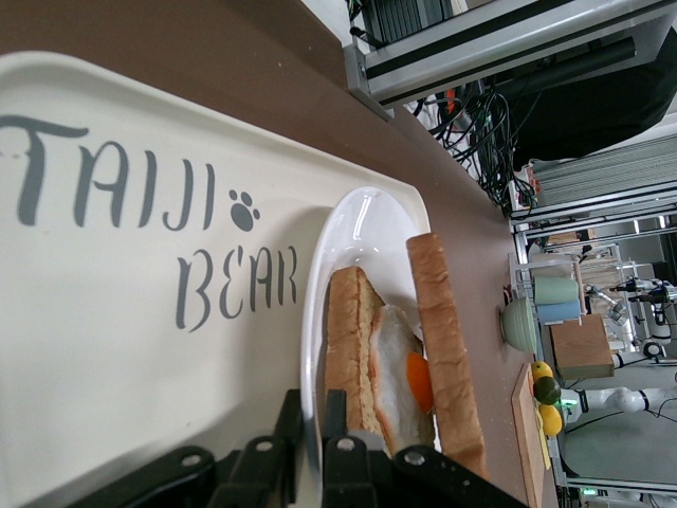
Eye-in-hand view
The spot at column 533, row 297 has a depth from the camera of 110.5 cm.
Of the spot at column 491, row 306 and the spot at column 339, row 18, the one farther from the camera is the spot at column 491, row 306.
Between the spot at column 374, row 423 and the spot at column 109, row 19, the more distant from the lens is the spot at column 374, row 423.
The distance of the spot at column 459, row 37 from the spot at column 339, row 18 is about 10.2 cm.
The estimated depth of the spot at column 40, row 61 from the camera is 11.4 cm.
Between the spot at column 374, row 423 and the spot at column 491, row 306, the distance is 65.1 cm.
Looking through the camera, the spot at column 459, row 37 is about 31.8 cm away.
